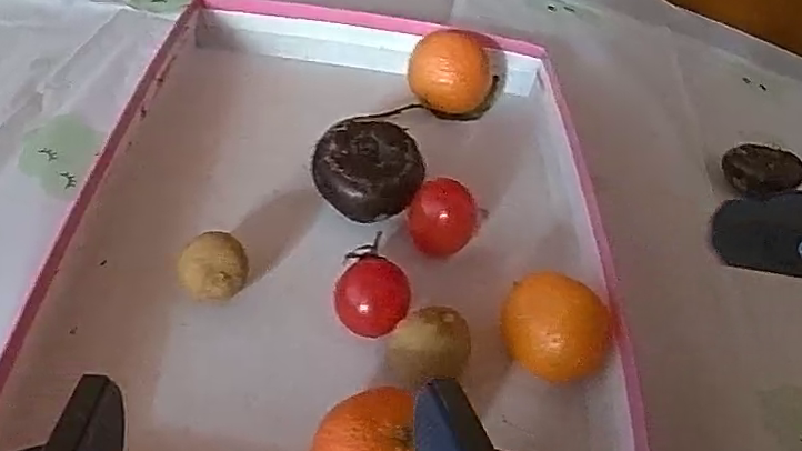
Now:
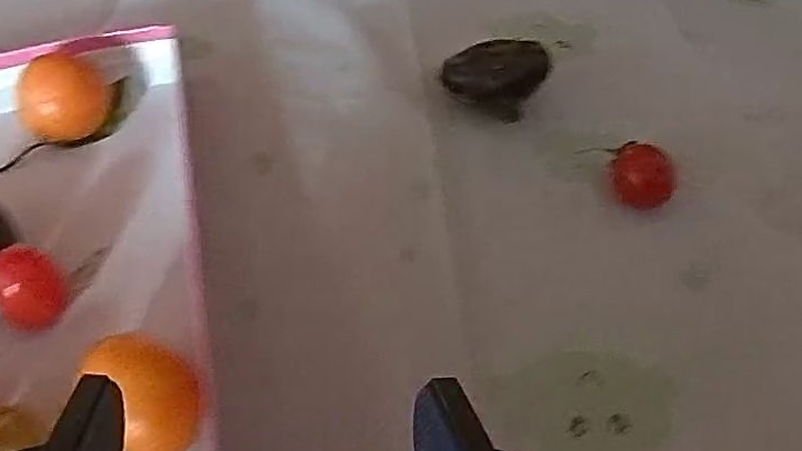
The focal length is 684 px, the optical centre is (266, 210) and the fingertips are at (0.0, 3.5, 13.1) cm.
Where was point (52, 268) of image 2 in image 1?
[472, 209]
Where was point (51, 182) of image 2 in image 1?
[435, 140]
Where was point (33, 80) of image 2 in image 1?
[436, 50]
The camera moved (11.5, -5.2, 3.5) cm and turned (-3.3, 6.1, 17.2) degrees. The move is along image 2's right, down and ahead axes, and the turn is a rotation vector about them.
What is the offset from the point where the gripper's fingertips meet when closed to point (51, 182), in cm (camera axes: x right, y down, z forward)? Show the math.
Same point in image 1: (435, 140)
Lens distortion: small
Without the rotation = (435, 140) rotated by (3.3, -6.1, -17.2) degrees = (328, 66)
Disparity in x = 328 - 51 = 277 px
Pixels from centre = 328 - 266 = 62 px
Depth = (focal length × move right - pixels from centre × move ahead) / disparity = (684 × 11.5 - 62 × 3.5) / 277 = (7866 - 217) / 277 = 7649 / 277 = 27.6 cm
Right of the camera ≈ -9.0 cm
Down from the camera ≈ -1.2 cm
Offset = (right, down, depth) - fingertips = (-9.0, -1.2, 27.6) - (0.0, 3.5, 13.1) = (-9.0, -4.7, 14.5) cm
Would closing now pinch that exact spot? no
